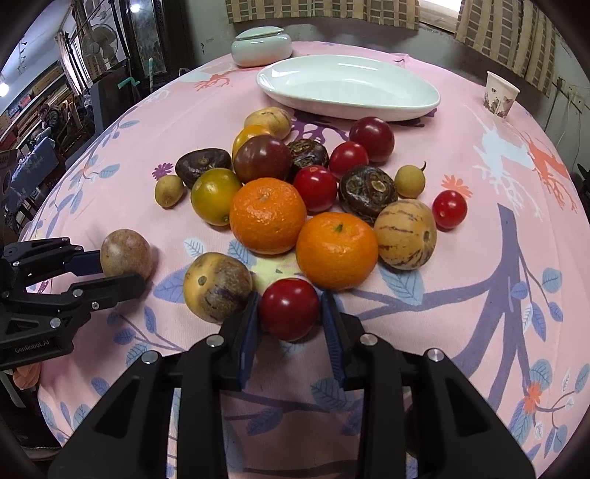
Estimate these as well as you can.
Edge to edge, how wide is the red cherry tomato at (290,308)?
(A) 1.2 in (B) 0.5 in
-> (A)
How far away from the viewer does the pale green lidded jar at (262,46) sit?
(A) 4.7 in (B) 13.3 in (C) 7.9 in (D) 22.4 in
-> (B)
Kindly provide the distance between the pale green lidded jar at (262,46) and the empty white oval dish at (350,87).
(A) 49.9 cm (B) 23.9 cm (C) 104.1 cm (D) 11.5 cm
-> (B)
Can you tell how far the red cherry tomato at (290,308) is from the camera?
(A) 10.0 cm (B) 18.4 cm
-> (A)
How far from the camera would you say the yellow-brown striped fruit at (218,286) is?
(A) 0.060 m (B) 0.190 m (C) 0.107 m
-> (C)
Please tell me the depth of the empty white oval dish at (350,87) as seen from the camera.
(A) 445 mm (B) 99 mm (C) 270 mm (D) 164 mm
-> (C)
